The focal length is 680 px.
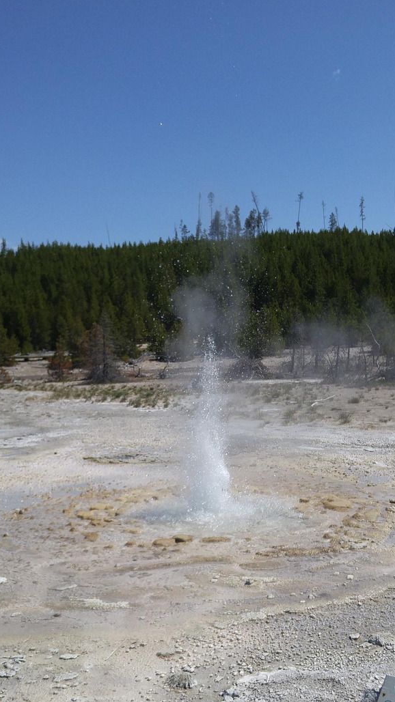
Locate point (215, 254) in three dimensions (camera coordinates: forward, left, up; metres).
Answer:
(20.75, -0.55, 2.94)

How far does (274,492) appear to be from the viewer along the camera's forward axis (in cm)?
829

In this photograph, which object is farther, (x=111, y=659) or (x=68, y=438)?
(x=68, y=438)

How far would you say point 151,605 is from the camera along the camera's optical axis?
17.2ft

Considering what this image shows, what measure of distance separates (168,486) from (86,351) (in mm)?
15754

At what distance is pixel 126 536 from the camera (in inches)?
272

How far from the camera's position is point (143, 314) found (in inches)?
1321

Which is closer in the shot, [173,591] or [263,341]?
[173,591]

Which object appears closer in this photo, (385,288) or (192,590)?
(192,590)

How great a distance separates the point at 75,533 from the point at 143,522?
2.41ft

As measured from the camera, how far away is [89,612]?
513 centimetres

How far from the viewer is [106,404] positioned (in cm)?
1693

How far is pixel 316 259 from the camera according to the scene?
3523 cm

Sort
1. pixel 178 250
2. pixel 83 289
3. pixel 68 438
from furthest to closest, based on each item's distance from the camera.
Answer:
pixel 83 289
pixel 178 250
pixel 68 438

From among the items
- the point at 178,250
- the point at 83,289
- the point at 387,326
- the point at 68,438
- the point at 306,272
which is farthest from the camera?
the point at 83,289

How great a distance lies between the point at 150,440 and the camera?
1204 centimetres

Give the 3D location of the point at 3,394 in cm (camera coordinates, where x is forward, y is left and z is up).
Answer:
(1989, 568, -127)

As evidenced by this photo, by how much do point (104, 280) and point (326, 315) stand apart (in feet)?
62.4

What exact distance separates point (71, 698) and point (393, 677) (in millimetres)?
1823

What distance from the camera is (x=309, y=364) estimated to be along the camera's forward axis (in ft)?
70.9

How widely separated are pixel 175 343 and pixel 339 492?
17820 mm

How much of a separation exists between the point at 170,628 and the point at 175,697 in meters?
0.91

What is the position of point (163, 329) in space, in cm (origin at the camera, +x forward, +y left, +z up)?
(2574, 128, 81)
